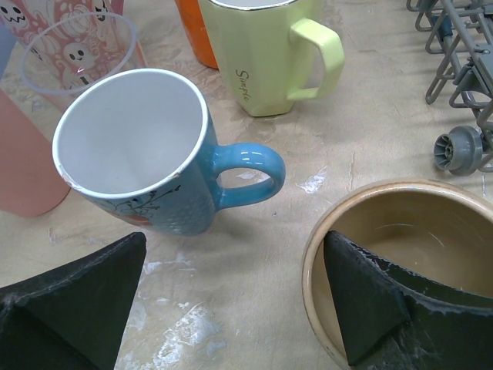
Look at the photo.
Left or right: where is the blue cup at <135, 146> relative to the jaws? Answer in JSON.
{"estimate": "left"}
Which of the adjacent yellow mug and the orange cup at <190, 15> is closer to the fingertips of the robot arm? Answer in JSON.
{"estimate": "adjacent yellow mug"}
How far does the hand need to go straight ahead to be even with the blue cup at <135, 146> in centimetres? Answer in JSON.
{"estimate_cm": 7.9}
